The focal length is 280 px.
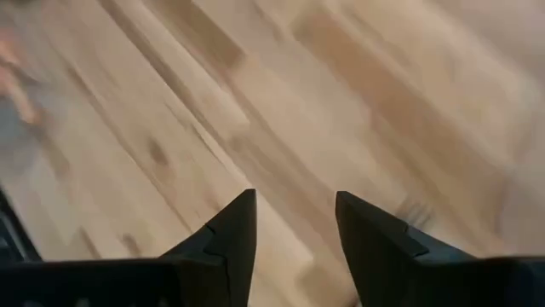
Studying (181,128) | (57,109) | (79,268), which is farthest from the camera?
(57,109)

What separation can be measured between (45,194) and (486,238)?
0.521m

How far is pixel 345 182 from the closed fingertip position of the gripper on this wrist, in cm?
14.8

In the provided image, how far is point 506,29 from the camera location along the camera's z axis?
21.1 centimetres

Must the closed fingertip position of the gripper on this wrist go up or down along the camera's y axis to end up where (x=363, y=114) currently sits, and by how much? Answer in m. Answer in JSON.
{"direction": "up", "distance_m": 0.053}

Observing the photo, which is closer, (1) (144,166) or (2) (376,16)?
(2) (376,16)

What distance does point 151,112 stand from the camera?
0.325m

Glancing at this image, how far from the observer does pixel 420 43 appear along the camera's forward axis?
0.231 m

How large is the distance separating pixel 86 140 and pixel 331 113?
0.321 meters

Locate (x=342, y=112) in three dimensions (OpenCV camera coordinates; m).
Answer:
(0.059, -0.037, 0.251)

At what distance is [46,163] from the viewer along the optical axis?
388 mm

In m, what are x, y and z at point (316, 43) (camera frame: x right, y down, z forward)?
(0.036, -0.104, 0.261)

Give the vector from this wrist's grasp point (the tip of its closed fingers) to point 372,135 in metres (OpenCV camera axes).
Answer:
(0.072, -0.034, 0.133)

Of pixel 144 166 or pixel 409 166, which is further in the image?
pixel 144 166

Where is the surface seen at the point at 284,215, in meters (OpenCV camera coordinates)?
(0.007, 0.060, 0.267)

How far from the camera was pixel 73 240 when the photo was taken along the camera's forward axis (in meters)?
0.364

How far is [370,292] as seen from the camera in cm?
7.8

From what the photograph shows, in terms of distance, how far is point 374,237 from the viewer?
7.5 cm

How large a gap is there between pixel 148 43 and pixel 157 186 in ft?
0.563

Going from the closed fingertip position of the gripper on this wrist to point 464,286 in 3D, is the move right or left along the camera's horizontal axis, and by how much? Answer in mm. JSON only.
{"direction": "right", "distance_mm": 21}

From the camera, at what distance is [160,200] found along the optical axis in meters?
0.317

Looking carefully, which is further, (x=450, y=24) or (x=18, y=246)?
(x=18, y=246)

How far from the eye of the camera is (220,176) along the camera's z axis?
0.954 feet

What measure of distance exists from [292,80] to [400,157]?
121 mm

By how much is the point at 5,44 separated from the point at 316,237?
529 mm

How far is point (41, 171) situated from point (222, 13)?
1.129 feet

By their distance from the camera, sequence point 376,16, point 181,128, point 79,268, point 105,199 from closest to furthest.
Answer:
point 79,268, point 376,16, point 181,128, point 105,199
